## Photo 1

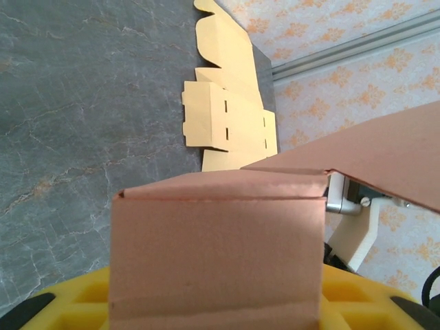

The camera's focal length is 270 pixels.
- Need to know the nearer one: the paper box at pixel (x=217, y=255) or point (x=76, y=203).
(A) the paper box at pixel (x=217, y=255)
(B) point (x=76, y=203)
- (A) the paper box at pixel (x=217, y=255)
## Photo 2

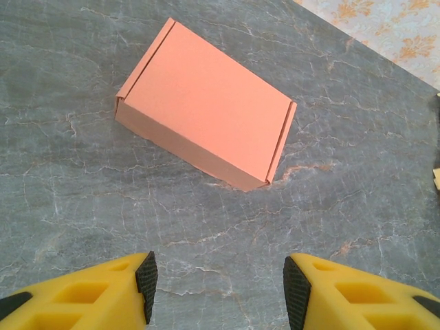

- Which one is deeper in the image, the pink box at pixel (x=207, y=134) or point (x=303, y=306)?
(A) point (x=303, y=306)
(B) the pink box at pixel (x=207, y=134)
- (B) the pink box at pixel (x=207, y=134)
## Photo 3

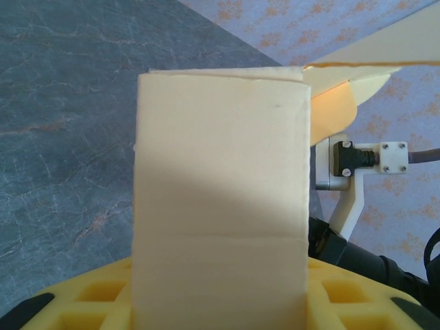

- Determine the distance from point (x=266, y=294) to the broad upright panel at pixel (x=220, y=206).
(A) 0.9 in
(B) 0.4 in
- (A) 0.9 in
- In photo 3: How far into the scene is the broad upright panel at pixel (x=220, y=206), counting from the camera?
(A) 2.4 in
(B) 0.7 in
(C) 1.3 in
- (A) 2.4 in
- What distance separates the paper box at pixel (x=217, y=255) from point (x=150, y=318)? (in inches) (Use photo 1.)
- 0.7 in
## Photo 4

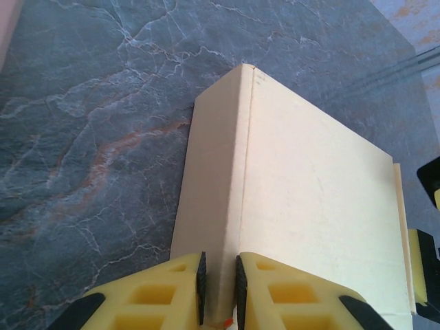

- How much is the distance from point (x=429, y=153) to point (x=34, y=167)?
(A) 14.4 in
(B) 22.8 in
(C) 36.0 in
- (B) 22.8 in
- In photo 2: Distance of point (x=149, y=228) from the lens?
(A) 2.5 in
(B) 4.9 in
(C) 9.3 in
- (C) 9.3 in
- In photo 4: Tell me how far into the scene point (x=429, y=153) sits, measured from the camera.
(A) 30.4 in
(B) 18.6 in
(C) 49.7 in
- (B) 18.6 in
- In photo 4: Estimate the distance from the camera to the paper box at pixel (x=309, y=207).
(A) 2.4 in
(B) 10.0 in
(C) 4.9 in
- (C) 4.9 in
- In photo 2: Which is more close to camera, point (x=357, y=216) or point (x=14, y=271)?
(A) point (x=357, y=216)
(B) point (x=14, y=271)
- (B) point (x=14, y=271)
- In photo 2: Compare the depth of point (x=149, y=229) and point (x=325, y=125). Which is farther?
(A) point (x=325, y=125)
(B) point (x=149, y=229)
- (A) point (x=325, y=125)
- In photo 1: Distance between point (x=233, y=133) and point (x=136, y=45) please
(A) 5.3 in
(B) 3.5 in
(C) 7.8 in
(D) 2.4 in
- (C) 7.8 in
